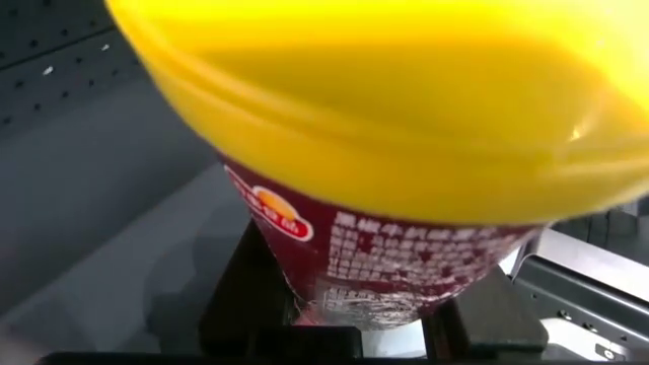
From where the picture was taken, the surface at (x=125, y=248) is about 22 cm away.
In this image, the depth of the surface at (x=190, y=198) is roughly 25 cm.
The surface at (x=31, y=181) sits 23 cm from the camera.
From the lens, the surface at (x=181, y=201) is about 25 cm away.
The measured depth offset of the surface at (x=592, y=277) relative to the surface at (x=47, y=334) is 16 cm.
